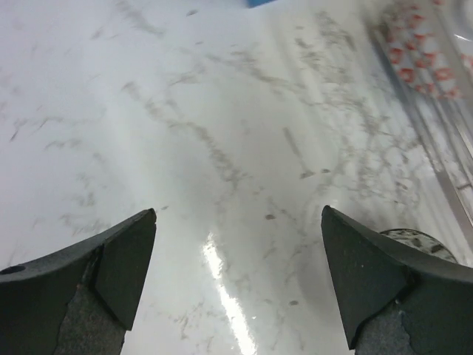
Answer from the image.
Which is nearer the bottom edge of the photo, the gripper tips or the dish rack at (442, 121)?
The gripper tips.
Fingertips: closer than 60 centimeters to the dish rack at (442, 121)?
Yes.
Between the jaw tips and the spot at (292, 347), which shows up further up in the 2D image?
The jaw tips.
